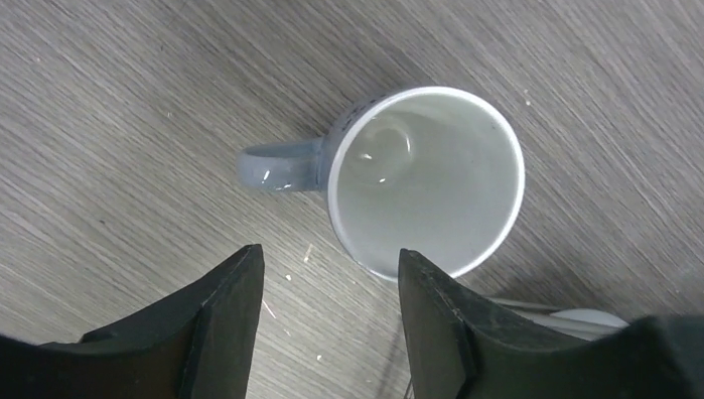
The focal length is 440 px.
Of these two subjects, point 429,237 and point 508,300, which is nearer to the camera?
point 429,237

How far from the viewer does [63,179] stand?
0.673 ft

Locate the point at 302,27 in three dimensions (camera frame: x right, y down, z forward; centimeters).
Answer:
(-2.4, -8.2, 20.8)

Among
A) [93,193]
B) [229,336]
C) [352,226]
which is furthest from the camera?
[93,193]

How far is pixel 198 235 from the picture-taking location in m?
0.224

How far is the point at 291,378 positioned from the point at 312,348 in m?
0.023

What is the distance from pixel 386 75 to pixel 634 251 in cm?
19.5

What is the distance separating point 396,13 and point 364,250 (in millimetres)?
128

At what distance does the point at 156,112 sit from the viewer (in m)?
0.205

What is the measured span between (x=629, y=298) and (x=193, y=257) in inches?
10.76

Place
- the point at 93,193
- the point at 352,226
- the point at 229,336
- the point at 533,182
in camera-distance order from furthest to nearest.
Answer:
the point at 533,182, the point at 93,193, the point at 352,226, the point at 229,336

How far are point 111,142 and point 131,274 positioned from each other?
6.9 cm

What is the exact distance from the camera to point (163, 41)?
19.8cm

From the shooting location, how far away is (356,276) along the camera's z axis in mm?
246

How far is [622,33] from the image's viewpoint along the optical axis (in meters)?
0.240

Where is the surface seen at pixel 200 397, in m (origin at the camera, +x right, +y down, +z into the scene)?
(-0.029, 0.038, 0.082)

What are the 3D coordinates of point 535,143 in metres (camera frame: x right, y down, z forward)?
(0.102, -0.031, 0.246)

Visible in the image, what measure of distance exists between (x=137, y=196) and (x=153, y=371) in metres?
0.174

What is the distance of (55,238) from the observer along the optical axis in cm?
21.1

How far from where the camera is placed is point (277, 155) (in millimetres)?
160

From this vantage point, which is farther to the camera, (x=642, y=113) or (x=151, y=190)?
(x=642, y=113)

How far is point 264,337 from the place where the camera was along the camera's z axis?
9.67 inches

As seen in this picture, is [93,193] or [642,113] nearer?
[93,193]
